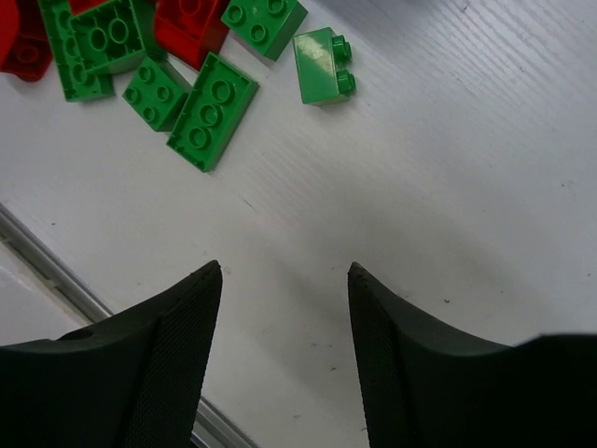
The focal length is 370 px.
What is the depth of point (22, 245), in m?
0.31
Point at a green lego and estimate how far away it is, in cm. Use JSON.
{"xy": [222, 93], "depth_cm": 21.7}
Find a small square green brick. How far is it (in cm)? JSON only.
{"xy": [156, 92], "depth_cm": 21.3}
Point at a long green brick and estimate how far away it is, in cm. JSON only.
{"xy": [81, 86], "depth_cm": 24.4}
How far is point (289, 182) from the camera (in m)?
0.23
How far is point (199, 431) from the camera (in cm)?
30.9
